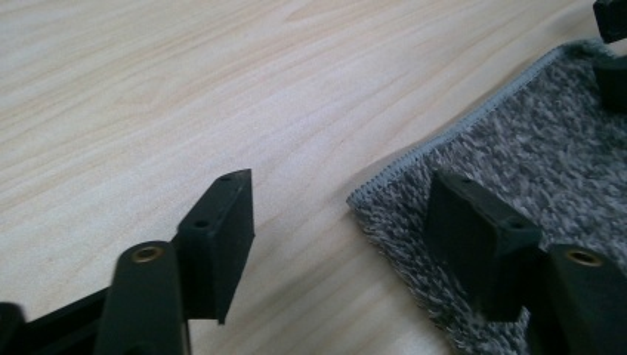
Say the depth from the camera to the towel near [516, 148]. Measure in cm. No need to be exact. Somewhere near 12cm.
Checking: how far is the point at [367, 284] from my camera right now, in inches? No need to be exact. Approximately 5in.
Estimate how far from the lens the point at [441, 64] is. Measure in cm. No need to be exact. Depth: 15cm.
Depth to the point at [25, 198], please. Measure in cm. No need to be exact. Approximately 12cm.
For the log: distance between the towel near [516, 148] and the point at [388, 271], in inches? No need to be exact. Approximately 3in.
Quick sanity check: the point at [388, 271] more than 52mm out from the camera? Yes
